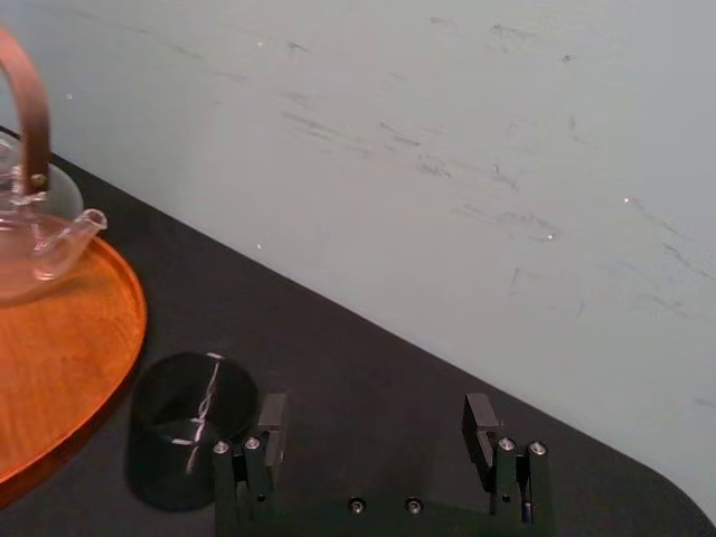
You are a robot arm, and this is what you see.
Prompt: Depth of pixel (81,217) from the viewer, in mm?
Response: ~295mm

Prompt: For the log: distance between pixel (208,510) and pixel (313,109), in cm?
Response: ~33.5cm

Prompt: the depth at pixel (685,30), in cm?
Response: ~29.7cm

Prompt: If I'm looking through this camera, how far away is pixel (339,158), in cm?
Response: ~42.0cm

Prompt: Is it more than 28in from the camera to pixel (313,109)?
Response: no

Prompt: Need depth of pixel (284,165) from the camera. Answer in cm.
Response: ~44.3cm

